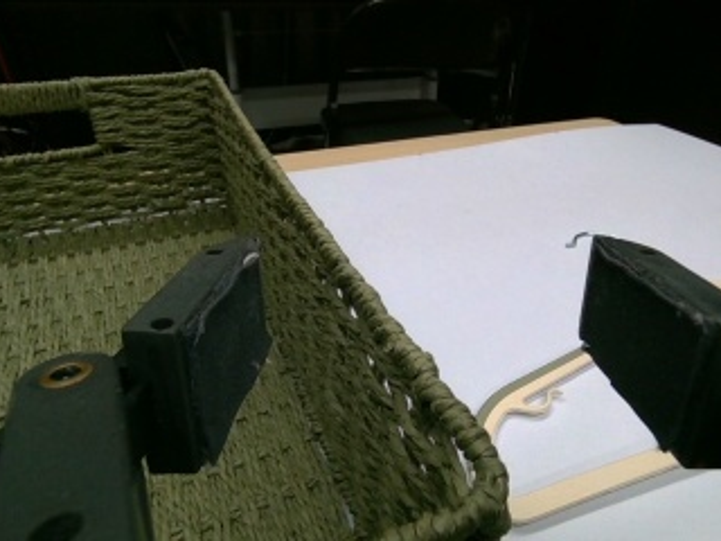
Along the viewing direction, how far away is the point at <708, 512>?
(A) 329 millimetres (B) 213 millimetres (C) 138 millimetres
(B)
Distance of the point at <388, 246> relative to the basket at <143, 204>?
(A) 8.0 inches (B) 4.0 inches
(A)
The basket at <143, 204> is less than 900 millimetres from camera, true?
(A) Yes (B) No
(A)
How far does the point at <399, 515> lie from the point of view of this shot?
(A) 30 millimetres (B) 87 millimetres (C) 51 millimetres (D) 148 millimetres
(D)
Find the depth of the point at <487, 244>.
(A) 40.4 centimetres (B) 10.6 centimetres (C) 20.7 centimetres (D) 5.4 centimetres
(A)
